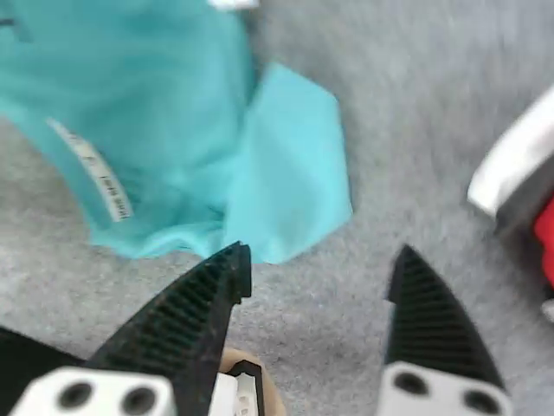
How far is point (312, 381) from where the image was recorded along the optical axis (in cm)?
26.7

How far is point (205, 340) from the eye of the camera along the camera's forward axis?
0.305ft

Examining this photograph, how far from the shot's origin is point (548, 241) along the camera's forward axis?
15.7 cm

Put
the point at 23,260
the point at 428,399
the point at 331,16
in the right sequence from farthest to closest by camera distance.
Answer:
the point at 23,260
the point at 331,16
the point at 428,399

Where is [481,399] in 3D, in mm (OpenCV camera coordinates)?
(39, 37, 73)

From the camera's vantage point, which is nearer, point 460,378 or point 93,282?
point 460,378

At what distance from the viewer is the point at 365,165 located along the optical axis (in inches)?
8.02

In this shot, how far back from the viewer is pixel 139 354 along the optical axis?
8.5 centimetres

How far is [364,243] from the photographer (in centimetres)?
22.2

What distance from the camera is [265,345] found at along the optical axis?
10.05 inches

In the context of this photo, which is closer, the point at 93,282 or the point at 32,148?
the point at 32,148

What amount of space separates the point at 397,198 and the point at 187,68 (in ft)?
0.410

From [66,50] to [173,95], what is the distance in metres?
0.052

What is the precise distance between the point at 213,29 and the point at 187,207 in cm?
9.2

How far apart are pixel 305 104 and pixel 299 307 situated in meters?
0.124

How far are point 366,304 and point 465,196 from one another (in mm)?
85

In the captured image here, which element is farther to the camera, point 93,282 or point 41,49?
point 93,282

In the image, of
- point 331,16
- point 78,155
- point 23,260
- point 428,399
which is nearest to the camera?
point 428,399

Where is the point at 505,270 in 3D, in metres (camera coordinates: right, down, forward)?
(0.134, 0.039, 0.227)

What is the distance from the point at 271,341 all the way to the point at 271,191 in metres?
0.106

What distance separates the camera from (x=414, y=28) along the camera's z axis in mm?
177

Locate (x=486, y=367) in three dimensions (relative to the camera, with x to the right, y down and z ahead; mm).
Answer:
(44, 34, 81)

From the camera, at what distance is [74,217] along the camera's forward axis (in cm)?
22.2
